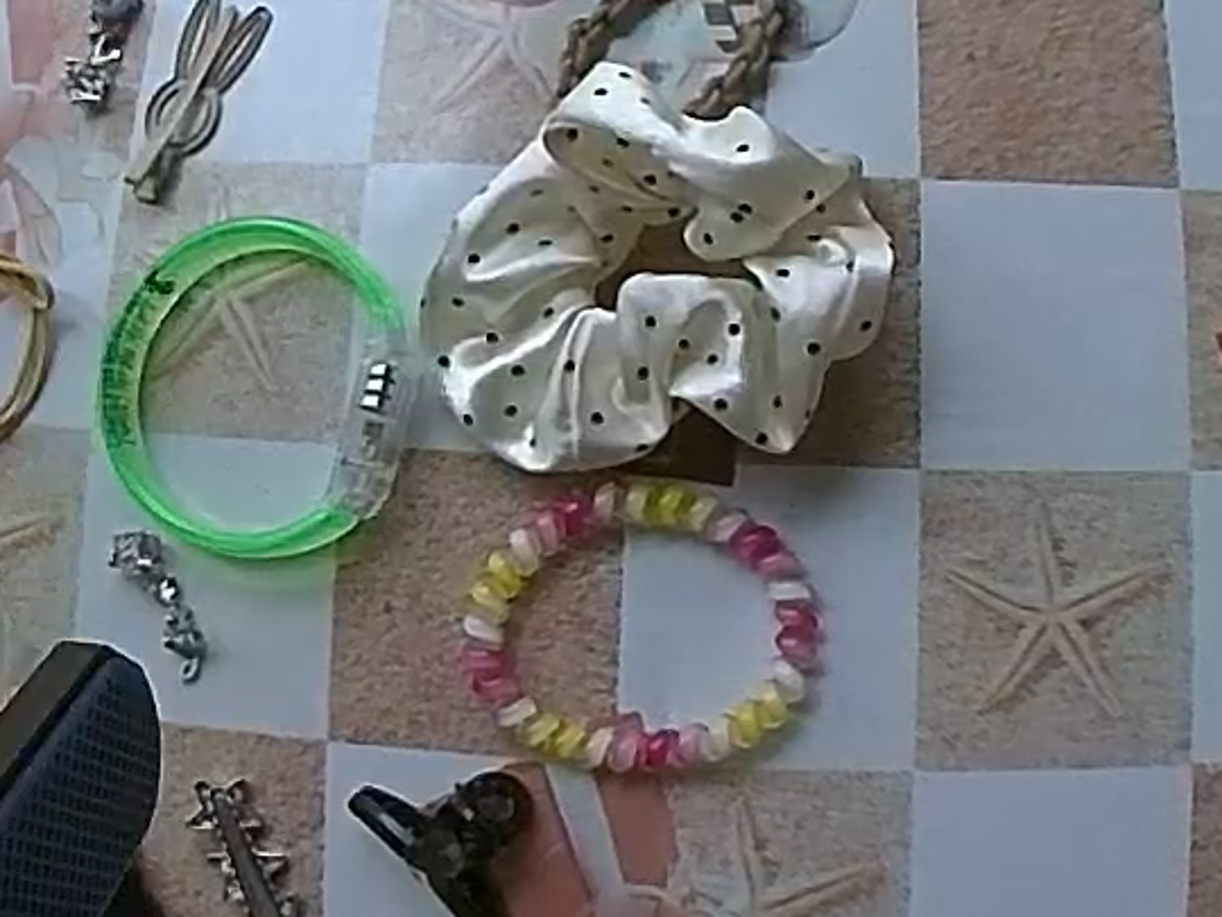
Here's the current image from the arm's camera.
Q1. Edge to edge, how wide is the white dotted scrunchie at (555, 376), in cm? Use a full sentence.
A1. To grasp the white dotted scrunchie at (555, 376), the gripper must open about 8.3cm.

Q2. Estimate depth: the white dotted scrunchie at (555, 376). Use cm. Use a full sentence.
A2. From the viewpoint of this photo, the white dotted scrunchie at (555, 376) is 28.5cm away.

